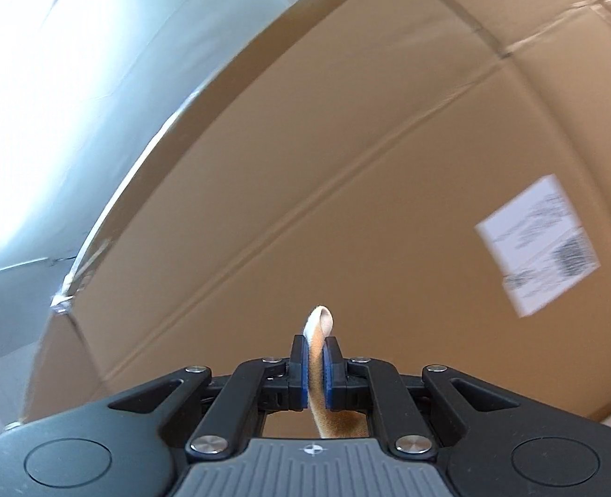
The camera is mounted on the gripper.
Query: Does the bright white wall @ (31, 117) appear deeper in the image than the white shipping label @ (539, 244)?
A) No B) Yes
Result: B
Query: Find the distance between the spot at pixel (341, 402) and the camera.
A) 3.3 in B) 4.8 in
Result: A
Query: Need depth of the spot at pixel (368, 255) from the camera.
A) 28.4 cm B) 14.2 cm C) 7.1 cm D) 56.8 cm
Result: A
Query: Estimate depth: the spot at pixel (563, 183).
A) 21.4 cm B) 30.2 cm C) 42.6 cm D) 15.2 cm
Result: A
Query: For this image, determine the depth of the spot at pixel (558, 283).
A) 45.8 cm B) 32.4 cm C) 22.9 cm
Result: C
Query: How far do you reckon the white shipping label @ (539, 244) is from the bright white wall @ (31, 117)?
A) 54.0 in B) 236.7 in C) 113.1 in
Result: A
